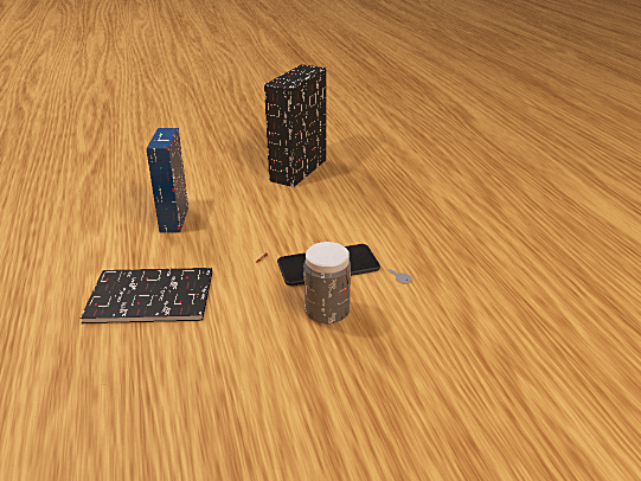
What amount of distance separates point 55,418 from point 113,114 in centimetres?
104.7

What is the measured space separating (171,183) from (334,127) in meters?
0.590

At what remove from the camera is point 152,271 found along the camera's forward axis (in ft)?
3.302

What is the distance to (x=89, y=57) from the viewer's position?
2.079m

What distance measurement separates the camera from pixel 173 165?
107.0cm

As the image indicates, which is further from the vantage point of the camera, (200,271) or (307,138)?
(307,138)

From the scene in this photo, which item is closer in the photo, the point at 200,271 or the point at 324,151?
the point at 200,271

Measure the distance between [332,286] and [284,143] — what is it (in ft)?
1.478

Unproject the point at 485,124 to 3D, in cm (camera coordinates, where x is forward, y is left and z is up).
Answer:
(155.5, -42.0, 29.5)

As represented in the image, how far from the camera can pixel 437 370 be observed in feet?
2.731

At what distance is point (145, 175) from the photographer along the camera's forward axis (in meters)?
1.321

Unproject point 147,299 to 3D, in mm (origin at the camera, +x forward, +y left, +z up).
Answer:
(947, 263, -89)

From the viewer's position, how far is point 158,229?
44.76 inches

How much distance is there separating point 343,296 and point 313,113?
1.683 ft

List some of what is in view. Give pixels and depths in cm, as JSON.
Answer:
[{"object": "box", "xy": [296, 123], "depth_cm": 121.3}, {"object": "jar", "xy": [327, 282], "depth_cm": 86.4}, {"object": "book", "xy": [148, 295], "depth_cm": 95.4}]

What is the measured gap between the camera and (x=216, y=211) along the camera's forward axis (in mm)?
1191

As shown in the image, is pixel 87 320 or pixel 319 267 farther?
pixel 87 320

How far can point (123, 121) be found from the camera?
1585 millimetres
